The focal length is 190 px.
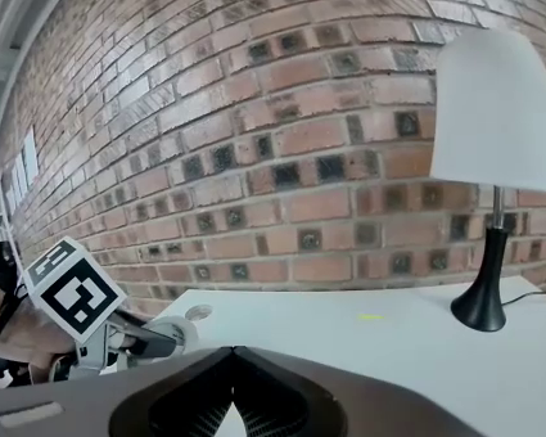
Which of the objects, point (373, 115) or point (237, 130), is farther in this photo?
point (237, 130)

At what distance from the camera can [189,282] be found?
436 mm

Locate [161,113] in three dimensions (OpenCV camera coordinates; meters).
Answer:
(-0.236, -0.246, 0.374)

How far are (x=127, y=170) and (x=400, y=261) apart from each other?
2.114 feet

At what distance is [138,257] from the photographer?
46.4 centimetres

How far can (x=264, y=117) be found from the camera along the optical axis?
1.116 ft

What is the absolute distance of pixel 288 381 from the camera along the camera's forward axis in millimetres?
62

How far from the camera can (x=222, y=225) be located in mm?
392

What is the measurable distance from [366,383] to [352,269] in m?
0.312

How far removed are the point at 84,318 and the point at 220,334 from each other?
0.213 m

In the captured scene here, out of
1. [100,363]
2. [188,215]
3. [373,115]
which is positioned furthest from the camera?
[188,215]

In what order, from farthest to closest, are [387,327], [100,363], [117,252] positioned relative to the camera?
[117,252] > [387,327] > [100,363]

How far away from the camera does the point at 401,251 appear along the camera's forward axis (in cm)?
32.9

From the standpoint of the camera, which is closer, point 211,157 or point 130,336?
point 130,336

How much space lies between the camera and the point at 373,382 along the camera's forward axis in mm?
63

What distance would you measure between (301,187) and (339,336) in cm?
24.7

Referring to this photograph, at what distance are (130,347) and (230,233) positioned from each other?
10.93 inches

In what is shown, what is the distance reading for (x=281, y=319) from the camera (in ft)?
0.972

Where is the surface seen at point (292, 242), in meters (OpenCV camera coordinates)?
(0.037, 0.044, 0.368)

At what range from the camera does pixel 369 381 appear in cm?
6.4

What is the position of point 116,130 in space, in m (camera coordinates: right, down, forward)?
(-0.401, -0.257, 0.406)

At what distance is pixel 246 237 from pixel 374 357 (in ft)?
0.970
